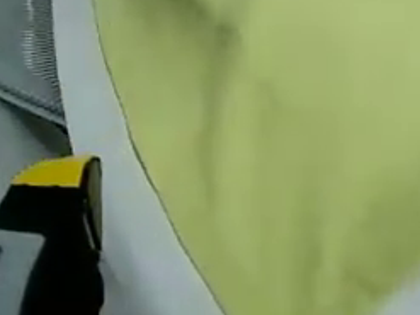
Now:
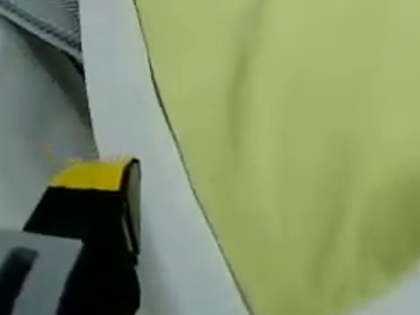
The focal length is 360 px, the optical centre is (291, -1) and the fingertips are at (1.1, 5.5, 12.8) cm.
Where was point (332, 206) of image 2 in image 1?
[313, 232]
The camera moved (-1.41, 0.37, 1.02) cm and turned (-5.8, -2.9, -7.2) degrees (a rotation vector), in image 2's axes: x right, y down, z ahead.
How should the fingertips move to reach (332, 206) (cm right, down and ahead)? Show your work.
In image 1: (313, 232)
Lens distortion: too large to triangulate
Depth ≈ 12.7 cm
Right of the camera ≈ 1.7 cm
Down from the camera ≈ 8.3 cm
From the fingertips = (right, down, depth) − fingertips = (1.7, 8.3, 12.7) − (1.1, 5.5, 12.8) = (0.6, 2.8, -0.1) cm
Between the fingers? no
